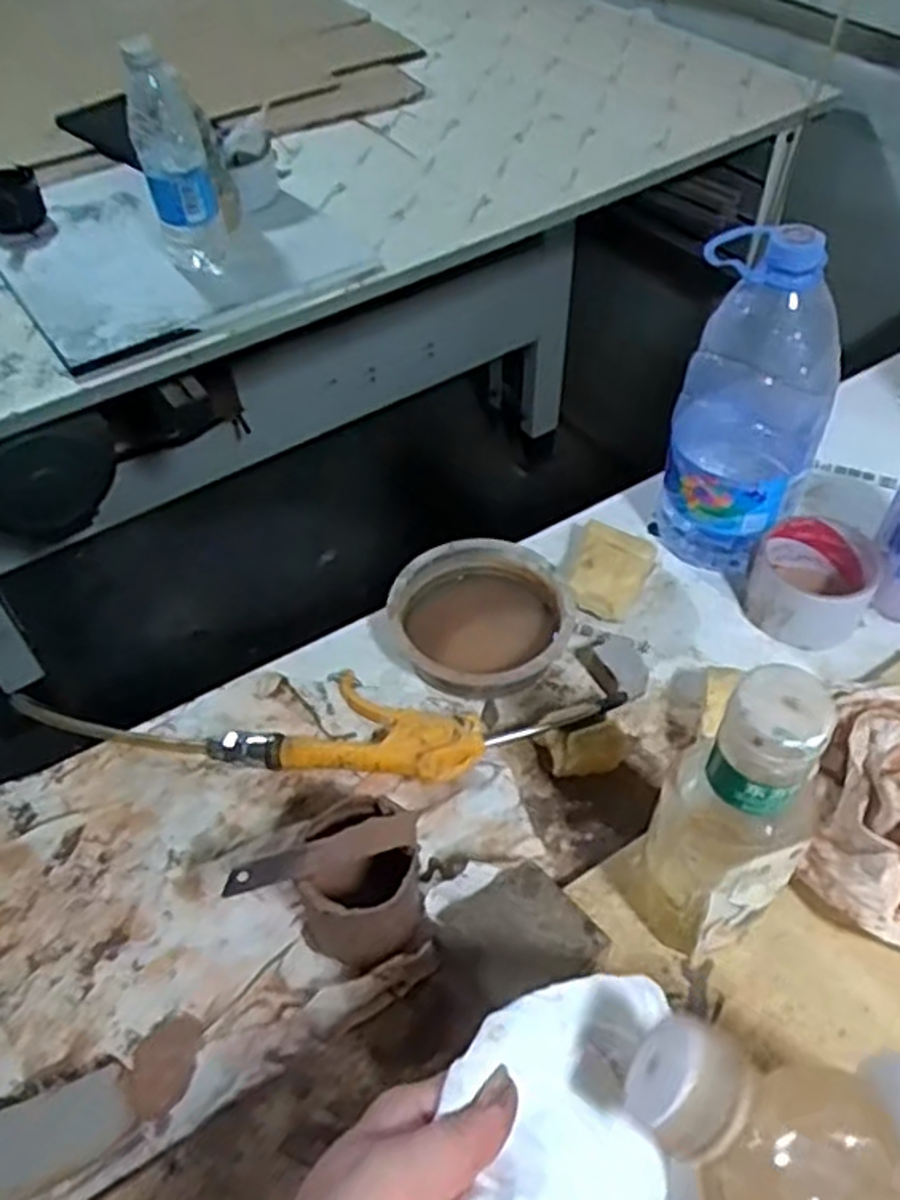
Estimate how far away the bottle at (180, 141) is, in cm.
87.4
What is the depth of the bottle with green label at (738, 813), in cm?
43.9
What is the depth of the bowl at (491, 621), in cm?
64.1
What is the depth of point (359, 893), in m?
0.464
